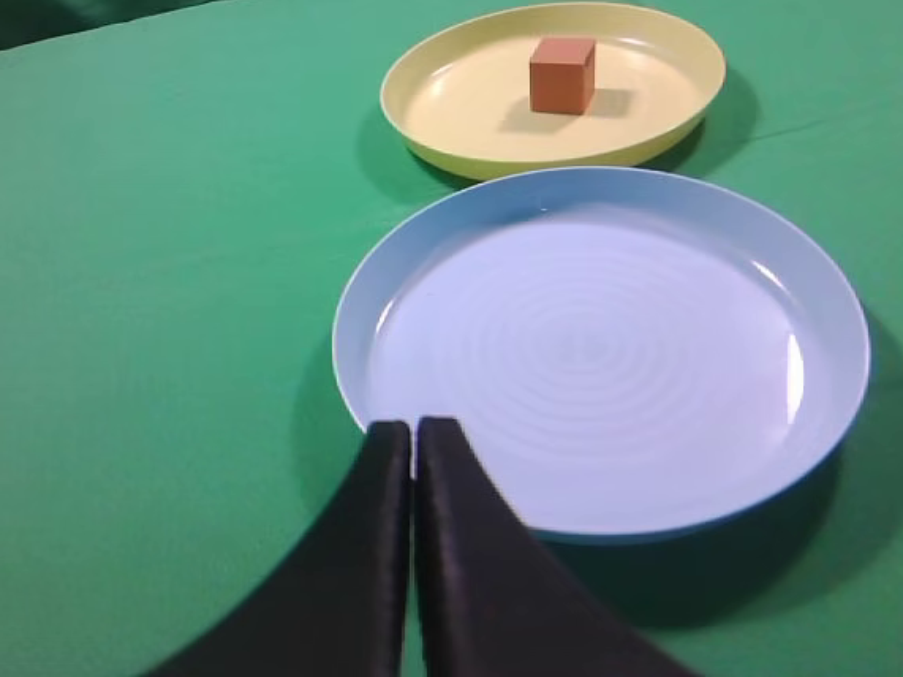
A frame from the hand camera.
Q1. Please report the left/right offset of the cube block at (562,76) from the gripper. (in mm) A rough figure will do. Answer in a sentence.
A1. My estimate is 87 millimeters right.

Q2. Is the separation between the yellow plate at (451,139) and the tool tip below 200 millimeters? Yes or no?
A2. No

Q3. gripper pushed 700 millimeters where it points... still short of the cube block at (562,76)? Yes or no?
A3. No

